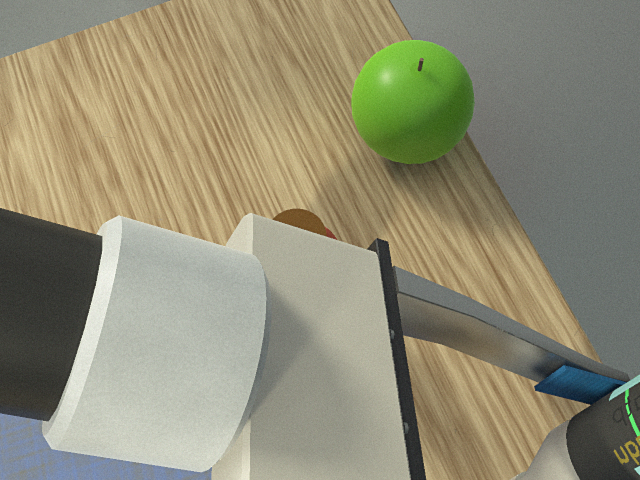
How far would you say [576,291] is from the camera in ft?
3.745

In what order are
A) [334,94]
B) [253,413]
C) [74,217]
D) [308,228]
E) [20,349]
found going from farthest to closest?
[334,94], [74,217], [308,228], [253,413], [20,349]

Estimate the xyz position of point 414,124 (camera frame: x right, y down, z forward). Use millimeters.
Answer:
(57, -70, 421)

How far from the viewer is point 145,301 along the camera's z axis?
0.169 meters

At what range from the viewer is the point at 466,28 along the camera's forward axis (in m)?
1.336

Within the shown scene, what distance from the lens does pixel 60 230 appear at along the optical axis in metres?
0.182

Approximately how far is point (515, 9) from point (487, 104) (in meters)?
0.228

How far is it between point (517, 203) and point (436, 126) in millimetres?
823

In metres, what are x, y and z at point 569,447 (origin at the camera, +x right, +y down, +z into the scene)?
(0.100, 0.083, 0.276)

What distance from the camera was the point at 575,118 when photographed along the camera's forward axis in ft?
4.140

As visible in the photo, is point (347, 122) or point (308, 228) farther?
point (347, 122)

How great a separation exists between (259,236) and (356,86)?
9.40 inches

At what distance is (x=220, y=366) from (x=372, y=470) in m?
0.055

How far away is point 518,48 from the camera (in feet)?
4.326

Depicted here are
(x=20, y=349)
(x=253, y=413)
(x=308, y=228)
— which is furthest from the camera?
(x=308, y=228)

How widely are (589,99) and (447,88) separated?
0.967m

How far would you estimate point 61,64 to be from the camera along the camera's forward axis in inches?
20.16

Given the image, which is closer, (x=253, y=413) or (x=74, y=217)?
(x=253, y=413)

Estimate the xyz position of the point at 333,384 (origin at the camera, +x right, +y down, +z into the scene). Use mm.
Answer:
(4, 43, 206)

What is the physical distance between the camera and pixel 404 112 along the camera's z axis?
42.0 centimetres

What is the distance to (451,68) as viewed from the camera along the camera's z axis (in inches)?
16.80

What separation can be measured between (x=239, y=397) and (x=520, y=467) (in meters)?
0.285

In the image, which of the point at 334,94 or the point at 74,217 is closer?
the point at 74,217
